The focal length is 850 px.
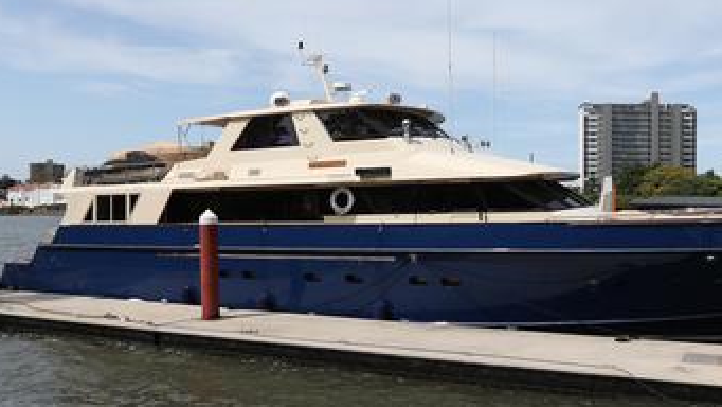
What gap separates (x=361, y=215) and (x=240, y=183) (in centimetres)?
249

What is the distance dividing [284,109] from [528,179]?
468 centimetres

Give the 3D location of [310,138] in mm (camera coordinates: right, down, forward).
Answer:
(-849, -1113, 14814)

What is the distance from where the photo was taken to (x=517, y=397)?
32.9 feet

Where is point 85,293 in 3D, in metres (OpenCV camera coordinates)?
(-5.48, 1.80, 18.14)

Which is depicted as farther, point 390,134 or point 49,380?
point 390,134

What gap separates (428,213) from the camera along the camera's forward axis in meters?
13.4

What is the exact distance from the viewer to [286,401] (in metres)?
10.6

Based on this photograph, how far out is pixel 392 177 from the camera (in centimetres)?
1351

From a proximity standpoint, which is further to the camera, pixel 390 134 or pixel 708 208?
pixel 390 134

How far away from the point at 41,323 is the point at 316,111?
19.7 feet

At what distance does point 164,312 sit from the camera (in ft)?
50.7

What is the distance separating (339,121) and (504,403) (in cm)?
648

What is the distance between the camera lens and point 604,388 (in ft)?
31.7

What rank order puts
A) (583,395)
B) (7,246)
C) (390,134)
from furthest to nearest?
(7,246)
(390,134)
(583,395)

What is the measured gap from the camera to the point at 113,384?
11.9 m

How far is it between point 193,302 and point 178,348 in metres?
2.77

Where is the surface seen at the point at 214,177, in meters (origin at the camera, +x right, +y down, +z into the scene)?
(-2.60, -0.49, 15.84)

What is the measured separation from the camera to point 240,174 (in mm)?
15500

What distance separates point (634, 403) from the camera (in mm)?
9349

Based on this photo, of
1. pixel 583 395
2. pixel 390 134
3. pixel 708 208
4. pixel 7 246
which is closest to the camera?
pixel 583 395

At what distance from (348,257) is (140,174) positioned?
219 inches

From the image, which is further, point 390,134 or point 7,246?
point 7,246
